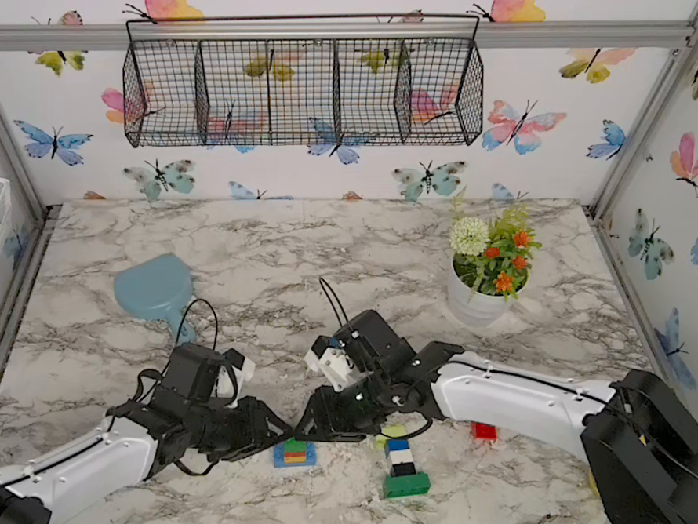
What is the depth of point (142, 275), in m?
1.136
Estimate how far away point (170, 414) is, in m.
0.701
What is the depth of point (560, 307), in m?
1.085
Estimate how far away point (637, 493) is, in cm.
46.2
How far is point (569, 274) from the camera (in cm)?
113.6
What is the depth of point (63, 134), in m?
1.123
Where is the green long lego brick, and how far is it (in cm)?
(396, 487), 85.8 cm
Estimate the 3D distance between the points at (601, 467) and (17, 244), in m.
1.123
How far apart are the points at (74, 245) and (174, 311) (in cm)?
28.6
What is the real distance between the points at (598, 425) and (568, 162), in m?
0.839
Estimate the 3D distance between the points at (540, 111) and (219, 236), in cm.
65.7
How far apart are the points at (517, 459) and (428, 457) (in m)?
0.135
